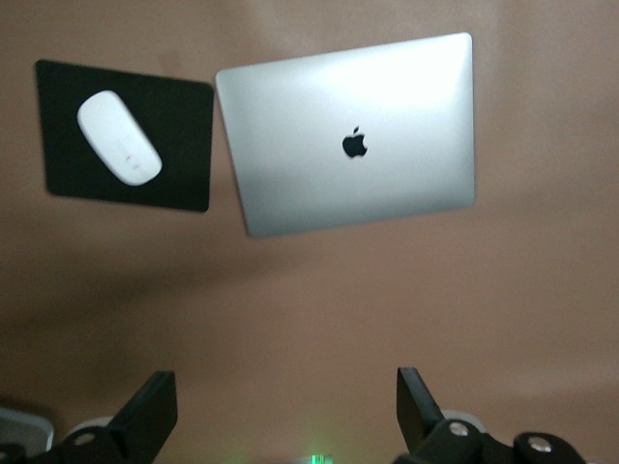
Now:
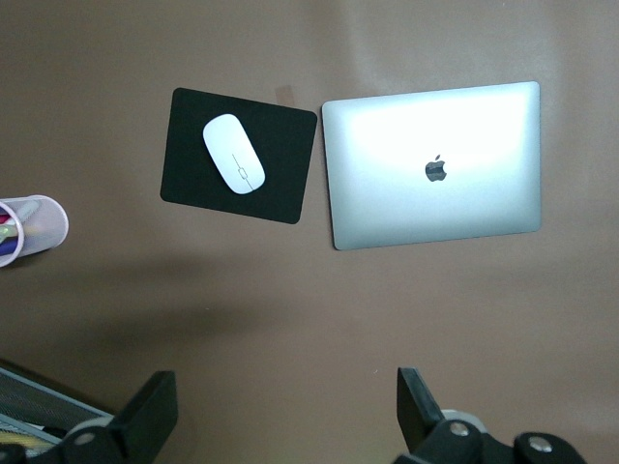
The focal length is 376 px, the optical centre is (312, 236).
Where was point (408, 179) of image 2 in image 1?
[324, 156]
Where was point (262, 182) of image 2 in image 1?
[159, 170]
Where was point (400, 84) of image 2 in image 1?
[308, 43]
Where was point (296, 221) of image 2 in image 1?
[204, 210]
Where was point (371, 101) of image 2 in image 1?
[274, 66]
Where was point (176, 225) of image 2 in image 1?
[71, 222]
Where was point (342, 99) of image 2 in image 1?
[240, 65]
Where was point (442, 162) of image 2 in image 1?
[361, 136]
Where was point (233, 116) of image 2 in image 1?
[112, 93]
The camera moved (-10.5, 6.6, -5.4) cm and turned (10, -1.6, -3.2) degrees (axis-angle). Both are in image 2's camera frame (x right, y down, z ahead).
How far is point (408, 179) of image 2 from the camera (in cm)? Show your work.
Same point in image 1: (324, 156)
Lens distortion: small
Corrected for the turn = (324, 156) rotated by (-10, 1.6, 3.2) degrees = (337, 224)
Shift in x = 337 - 408 = -71 px
Pixels from centre = 337 - 312 = 25 px
Depth = (focal length × move right - pixels from centre × move ahead) / shift = (376 × (-10.5) - 25 × (-5.4)) / (-71) = (-3948 - (-135)) / (-71) = -3813 / (-71) = 53.7 cm
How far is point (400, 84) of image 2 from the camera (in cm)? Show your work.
Same point in image 1: (308, 43)
Lens distortion: small
Corrected for the turn = (308, 43) rotated by (-10, 1.6, 3.2) degrees = (327, 120)
Shift in x = 327 - 400 = -73 px
Pixels from centre = 327 - 312 = 15 px
Depth = (focal length × move right - pixels from centre × move ahead) / shift = (376 × (-10.5) - 15 × (-5.4)) / (-73) = (-3948 - (-81)) / (-73) = -3867 / (-73) = 53.0 cm
